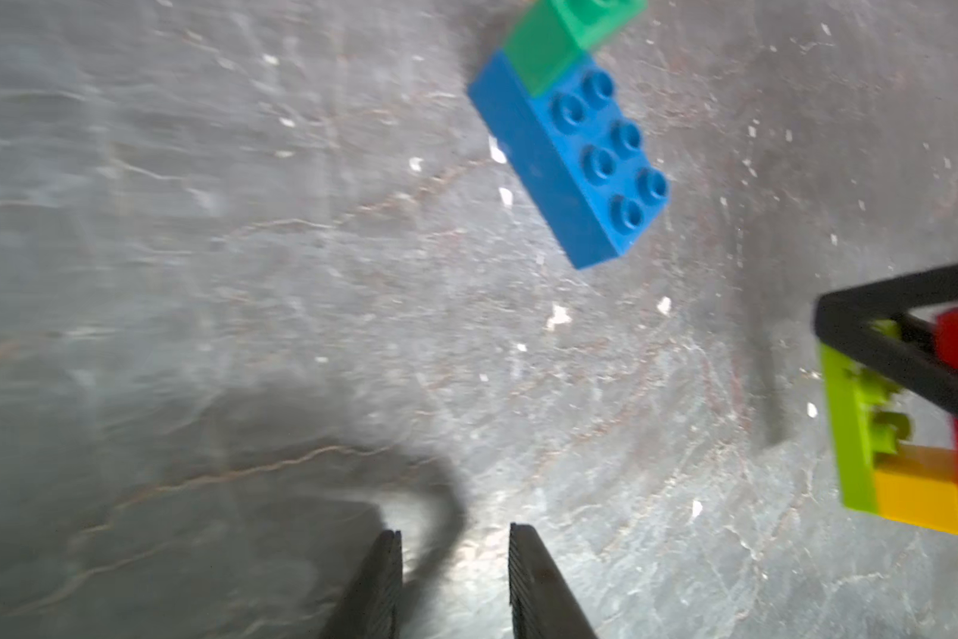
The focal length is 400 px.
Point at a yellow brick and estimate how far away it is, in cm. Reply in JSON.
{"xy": [916, 474], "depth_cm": 12.6}
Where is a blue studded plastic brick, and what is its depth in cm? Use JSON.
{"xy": [567, 137], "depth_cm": 11.3}
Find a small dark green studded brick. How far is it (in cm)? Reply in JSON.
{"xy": [574, 18], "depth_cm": 9.0}
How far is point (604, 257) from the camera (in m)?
0.122
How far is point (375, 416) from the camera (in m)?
0.099
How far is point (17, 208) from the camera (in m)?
0.074
